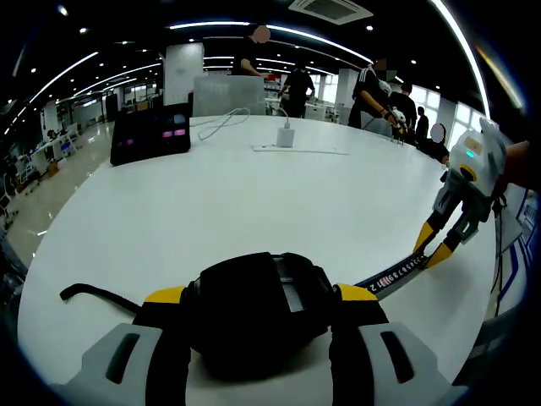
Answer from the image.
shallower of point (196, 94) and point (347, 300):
point (347, 300)
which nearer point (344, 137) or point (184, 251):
point (184, 251)
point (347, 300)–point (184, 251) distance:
16.6 cm
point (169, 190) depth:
27.0 cm
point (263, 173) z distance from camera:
34.4 cm
